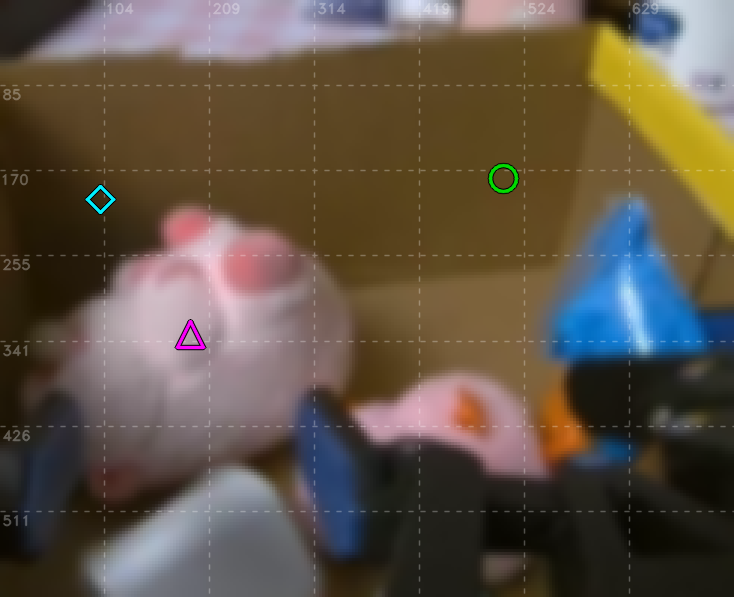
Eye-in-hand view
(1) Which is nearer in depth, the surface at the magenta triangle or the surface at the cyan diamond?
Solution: The surface at the magenta triangle, it seems.
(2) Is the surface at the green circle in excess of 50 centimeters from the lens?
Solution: no
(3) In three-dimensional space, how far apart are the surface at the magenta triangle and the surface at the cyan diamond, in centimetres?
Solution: I get 8.9 centimeters.
